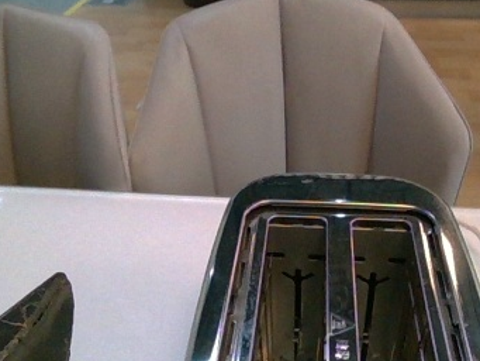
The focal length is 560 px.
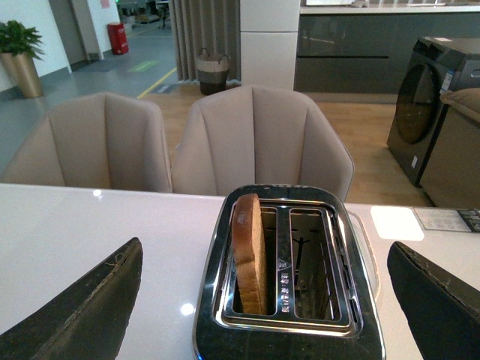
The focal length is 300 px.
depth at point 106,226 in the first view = 69.1 cm.
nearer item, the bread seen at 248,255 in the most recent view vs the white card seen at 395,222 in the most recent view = The bread.
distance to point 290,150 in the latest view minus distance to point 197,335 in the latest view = 64.2 cm.
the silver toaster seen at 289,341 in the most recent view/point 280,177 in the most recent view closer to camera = The silver toaster seen at 289,341 in the most recent view.
